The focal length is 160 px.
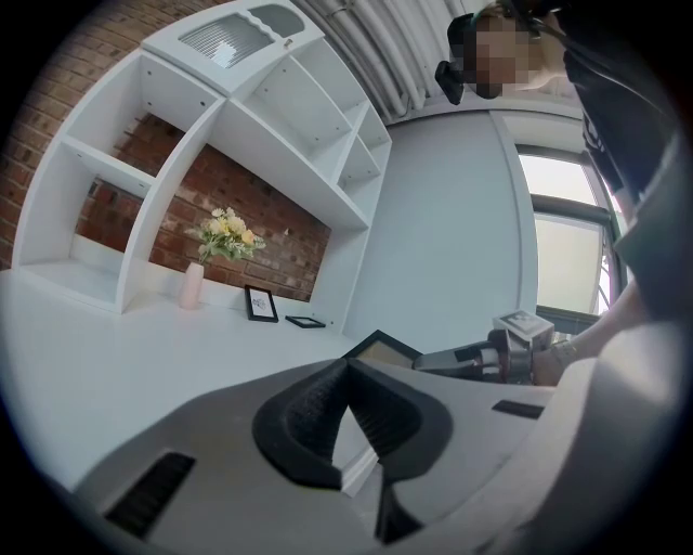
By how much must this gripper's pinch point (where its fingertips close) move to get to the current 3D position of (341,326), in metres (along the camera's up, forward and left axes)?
(-0.162, 0.577, 0.025)

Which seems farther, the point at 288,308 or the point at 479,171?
the point at 479,171

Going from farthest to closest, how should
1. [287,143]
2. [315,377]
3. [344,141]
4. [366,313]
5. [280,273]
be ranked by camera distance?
1. [366,313]
2. [280,273]
3. [344,141]
4. [287,143]
5. [315,377]

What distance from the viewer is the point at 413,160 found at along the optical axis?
3.491 feet

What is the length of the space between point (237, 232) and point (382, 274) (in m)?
0.79

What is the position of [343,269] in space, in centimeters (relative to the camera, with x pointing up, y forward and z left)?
(3.6, 75.6, 0.9)

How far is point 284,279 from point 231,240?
40.9cm

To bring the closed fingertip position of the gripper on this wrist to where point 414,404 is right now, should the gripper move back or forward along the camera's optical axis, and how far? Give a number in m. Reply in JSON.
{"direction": "back", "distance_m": 0.062}

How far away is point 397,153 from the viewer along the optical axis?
1.17 m

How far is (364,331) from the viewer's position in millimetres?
955

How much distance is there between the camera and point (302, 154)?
2.081 ft

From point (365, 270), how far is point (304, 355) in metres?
0.77

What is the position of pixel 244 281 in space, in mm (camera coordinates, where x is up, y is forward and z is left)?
(-18, 622, 425)

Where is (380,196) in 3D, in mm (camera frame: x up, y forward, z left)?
(606, 1147, -264)

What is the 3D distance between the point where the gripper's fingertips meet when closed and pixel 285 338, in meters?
0.39

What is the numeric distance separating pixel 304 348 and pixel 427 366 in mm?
326

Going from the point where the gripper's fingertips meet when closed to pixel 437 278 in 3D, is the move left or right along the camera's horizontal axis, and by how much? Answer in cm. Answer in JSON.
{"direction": "right", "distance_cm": 47.9}

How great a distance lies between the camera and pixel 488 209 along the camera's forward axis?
2.307ft

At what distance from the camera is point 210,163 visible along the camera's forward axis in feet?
1.38

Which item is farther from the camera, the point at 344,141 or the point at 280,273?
the point at 280,273

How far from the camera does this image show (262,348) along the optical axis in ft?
1.06

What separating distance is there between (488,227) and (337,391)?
1.04 meters

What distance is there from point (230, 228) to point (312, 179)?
29.8 centimetres

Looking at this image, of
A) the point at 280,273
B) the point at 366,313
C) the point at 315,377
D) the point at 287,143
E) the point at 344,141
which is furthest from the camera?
the point at 366,313

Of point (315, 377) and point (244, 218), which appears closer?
point (315, 377)

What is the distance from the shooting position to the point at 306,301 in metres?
0.92

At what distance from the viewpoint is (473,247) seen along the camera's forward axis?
2.365ft
